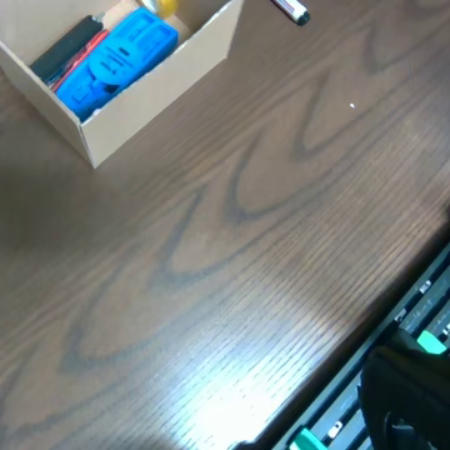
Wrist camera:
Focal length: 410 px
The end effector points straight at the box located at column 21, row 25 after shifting 139 mm left and 74 mm up.
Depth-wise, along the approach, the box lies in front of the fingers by 349 mm.
